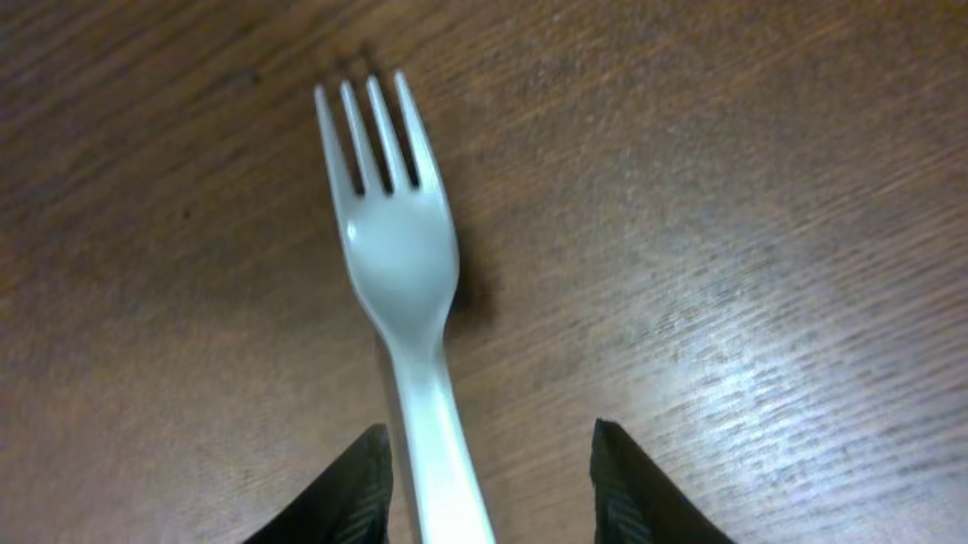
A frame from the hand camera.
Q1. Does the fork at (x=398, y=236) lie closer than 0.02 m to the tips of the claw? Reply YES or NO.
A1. NO

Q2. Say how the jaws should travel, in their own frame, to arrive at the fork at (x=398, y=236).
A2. 0.019 m to the left, 0.032 m up, 0.033 m forward

